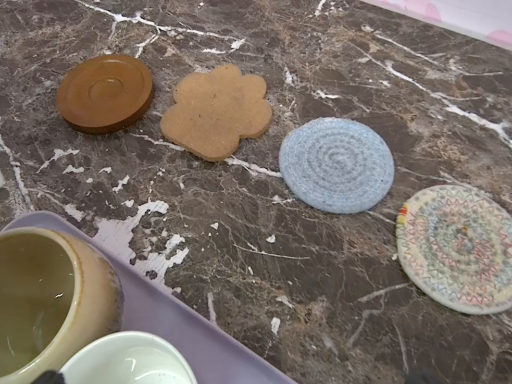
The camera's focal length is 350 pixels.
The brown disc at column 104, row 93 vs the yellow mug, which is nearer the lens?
The yellow mug
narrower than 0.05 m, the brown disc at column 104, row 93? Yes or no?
No
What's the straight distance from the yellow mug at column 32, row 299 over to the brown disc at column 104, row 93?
Around 0.23 m
